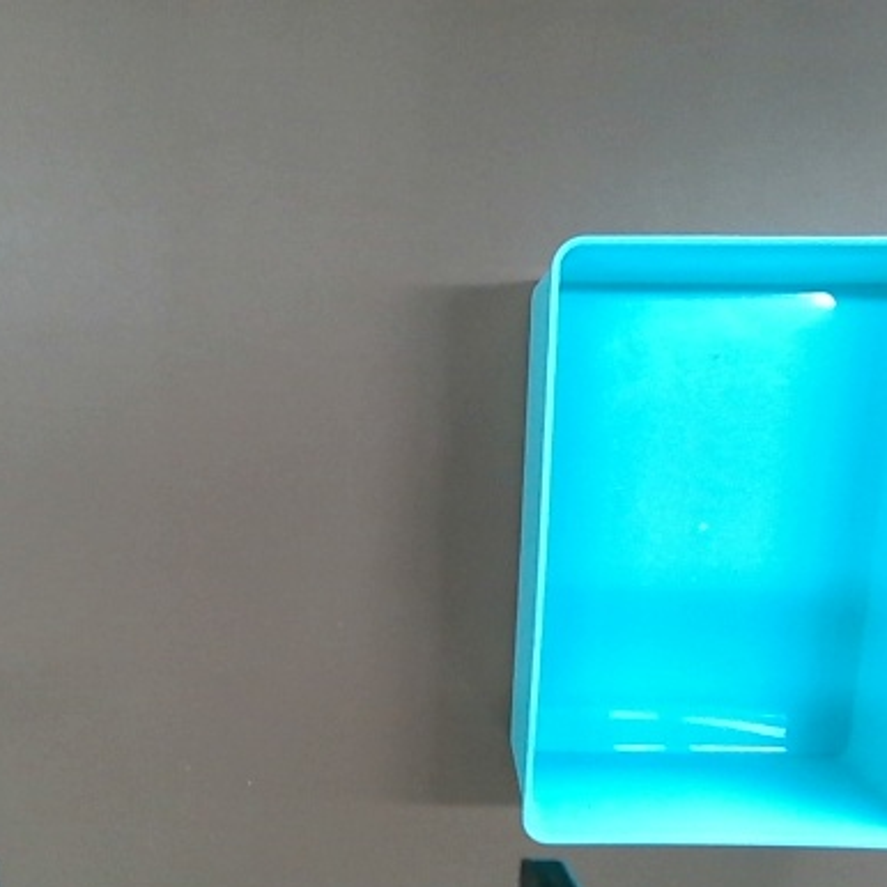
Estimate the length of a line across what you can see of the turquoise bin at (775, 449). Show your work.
True span ≈ 32.1 cm
Edges: (765, 843), (794, 239)
Apparent span = √((794 - 765)² + (843 - 239)²) = 605 px
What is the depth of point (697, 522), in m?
0.552
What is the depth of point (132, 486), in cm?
56.0
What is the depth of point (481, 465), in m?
0.550
